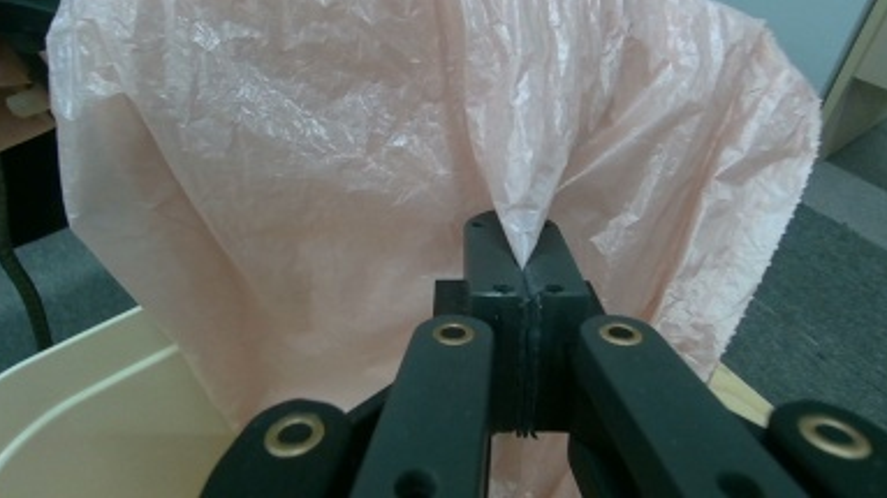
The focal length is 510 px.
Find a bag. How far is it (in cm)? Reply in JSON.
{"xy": [323, 174], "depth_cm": 11.9}
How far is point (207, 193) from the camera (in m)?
0.118
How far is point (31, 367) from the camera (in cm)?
15.2
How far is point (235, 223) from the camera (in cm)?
12.4
